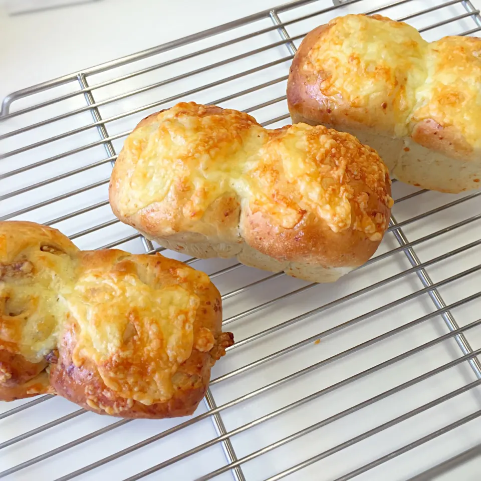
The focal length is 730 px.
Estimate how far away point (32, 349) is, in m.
0.341
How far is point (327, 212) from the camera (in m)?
0.355
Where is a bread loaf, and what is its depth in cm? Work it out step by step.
Location: (253, 190)
Endpoints: (115, 164), (388, 216)
Size in the image = √((388 - 115)² + (216 - 164)²) = 278 px
True size ≈ 14.0 cm
Distance from the camera = focal length · true size / size in the image = 730 · 14.0 / 278 = 36.8 cm
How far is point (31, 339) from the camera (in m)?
0.339
